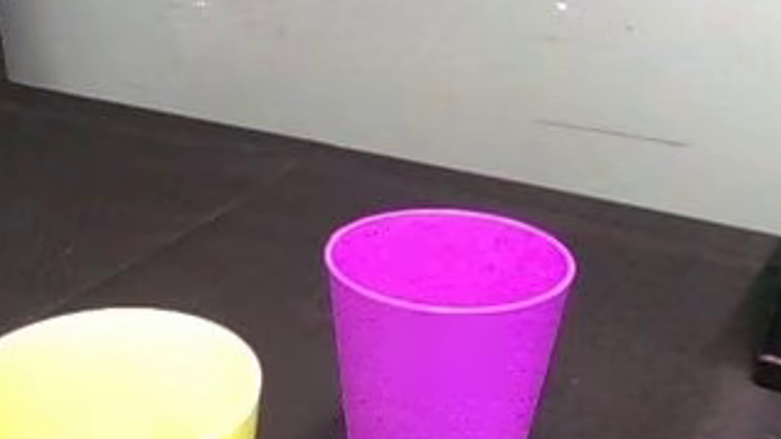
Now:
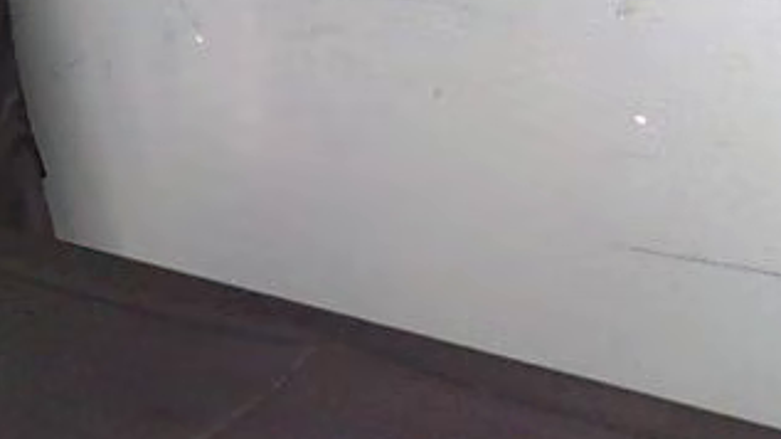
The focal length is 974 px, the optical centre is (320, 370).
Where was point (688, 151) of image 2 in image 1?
[601, 34]
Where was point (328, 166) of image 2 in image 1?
[278, 52]
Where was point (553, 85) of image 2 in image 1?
out of view
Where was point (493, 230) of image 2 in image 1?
[429, 109]
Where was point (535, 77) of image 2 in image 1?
out of view
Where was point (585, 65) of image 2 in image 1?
out of view
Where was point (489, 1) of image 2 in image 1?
out of view
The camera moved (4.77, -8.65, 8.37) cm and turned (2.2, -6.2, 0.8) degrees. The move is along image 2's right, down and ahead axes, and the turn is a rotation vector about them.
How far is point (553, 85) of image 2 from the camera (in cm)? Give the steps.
Match in image 1: out of view, so can't triangulate
Depth ≈ 65.6 cm
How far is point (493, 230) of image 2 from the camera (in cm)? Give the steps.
Match in image 1: (429, 109)
Lens distortion: small
With the camera's turn undone = (429, 109) rotated by (-2.2, 6.2, -0.8) degrees = (532, 142)
Shift in y = 142 − 230 = -88 px
Pixels from centre = 142 − 370 = -228 px
Depth = (focal length × move down − pixels from centre × move ahead) / shift = (974 × (-8.65) − (-228) × 8.37) / (-88) = (-8425.1 − (-1908.36)) / (-88) = -6516.74 / (-88) = 74.1 cm
